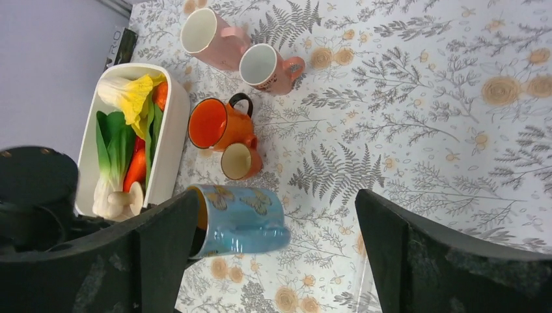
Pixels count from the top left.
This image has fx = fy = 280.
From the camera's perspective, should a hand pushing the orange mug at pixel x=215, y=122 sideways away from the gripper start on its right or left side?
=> right
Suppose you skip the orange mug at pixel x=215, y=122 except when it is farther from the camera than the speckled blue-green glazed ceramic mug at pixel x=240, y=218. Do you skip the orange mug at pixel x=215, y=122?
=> no
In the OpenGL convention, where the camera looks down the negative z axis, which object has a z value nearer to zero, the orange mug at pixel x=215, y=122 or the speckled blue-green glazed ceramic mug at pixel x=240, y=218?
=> the speckled blue-green glazed ceramic mug
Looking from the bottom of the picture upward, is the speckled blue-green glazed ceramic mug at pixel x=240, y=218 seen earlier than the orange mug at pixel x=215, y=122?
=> yes
